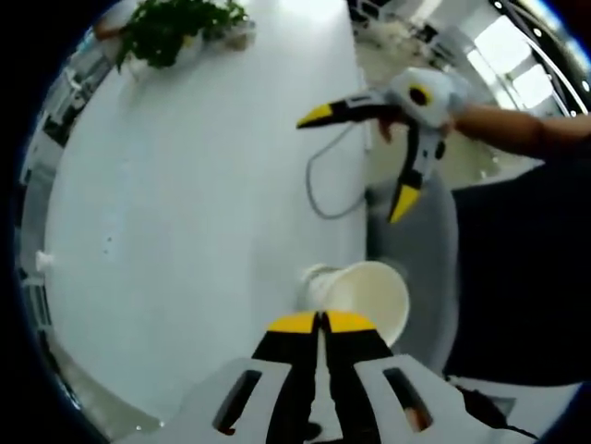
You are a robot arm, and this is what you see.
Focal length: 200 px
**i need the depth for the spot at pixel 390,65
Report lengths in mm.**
1629 mm.

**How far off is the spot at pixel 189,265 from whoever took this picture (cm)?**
31.1 cm.

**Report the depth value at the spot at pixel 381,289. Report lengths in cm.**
14.3 cm.

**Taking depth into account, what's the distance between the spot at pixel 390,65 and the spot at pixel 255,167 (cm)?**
242.3 cm.

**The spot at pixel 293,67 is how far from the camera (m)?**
0.429 m.

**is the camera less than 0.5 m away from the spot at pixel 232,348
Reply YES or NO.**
YES.

